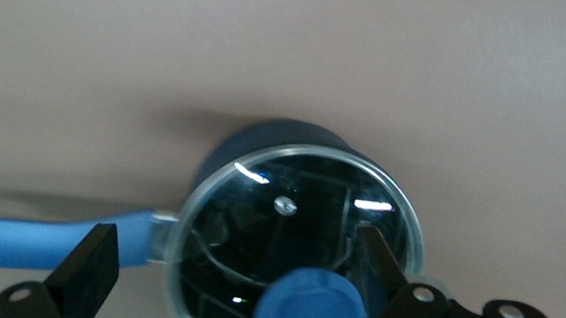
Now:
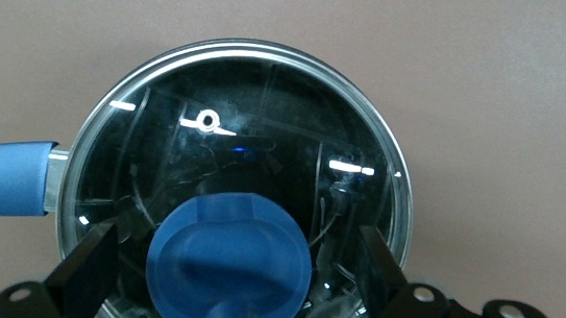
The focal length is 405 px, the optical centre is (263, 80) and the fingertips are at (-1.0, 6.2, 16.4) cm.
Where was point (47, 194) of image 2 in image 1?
[150, 249]
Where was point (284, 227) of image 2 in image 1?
[348, 292]
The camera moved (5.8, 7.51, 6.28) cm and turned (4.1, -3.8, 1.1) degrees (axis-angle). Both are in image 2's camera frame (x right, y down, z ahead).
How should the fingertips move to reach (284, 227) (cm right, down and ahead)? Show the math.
Same point in image 1: (348, 292)
Lens distortion: small
With the camera's turn undone = (348, 292) rotated by (-4.1, 3.8, -1.1) degrees = (385, 332)
Parallax in y = 332 − 227 = 105 px
Pixels from centre = 332 − 80 = 252 px
Depth = (focal length × move down − pixels from centre × move ahead) ÷ parallax = (405 × 7.51 − 252 × 6.28) ÷ 105 = (3041.55 − 1582.56) ÷ 105 = 1458.99 ÷ 105 = 13.9 cm
Right of the camera = (x − centre x) × depth ÷ focal length = (284 − 263) × 13.9 ÷ 405 = 0.7 cm
Down from the camera = (y − centre y) × depth ÷ focal length = (227 − 80) × 13.9 ÷ 405 = 5.0 cm
Offset = (right, down, depth) − fingertips = (0.7, 5.0, 13.9) − (-1.0, 6.2, 16.4) = (1.7, -1.2, -2.5) cm
Between the fingers? maybe
